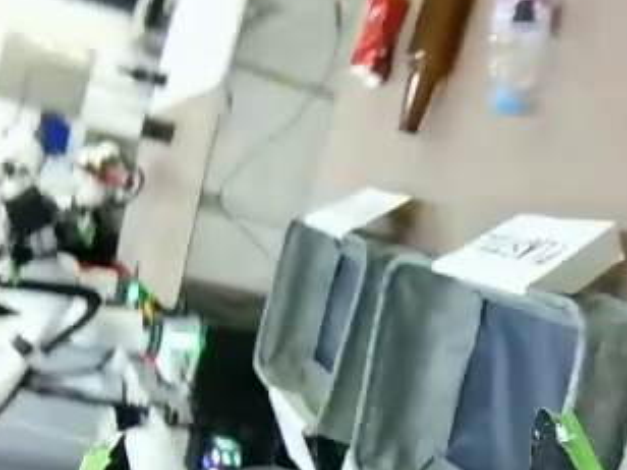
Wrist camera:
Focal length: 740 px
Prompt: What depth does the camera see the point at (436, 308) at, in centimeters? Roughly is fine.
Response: 68 cm.

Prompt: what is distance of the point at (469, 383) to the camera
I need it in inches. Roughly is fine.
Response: 26 in.

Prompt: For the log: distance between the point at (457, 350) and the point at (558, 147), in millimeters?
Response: 208 mm.

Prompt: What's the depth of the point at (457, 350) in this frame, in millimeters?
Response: 665 mm.

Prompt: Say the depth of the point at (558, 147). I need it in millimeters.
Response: 649 mm.

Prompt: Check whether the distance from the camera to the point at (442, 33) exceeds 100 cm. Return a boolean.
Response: False

